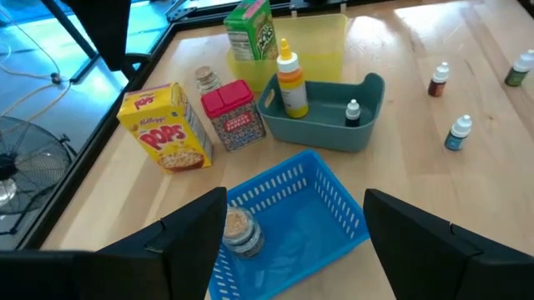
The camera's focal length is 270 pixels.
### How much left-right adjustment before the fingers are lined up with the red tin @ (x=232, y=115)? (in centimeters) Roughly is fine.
left: 6 centimeters

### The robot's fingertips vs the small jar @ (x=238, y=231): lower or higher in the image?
higher

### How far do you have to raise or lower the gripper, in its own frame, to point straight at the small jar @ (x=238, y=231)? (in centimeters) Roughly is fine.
down: 10 centimeters

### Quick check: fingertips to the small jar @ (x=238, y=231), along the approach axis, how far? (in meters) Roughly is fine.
approximately 0.12 meters

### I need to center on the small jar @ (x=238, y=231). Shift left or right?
left

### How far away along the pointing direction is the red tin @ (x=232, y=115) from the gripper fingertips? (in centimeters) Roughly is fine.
approximately 25 centimeters

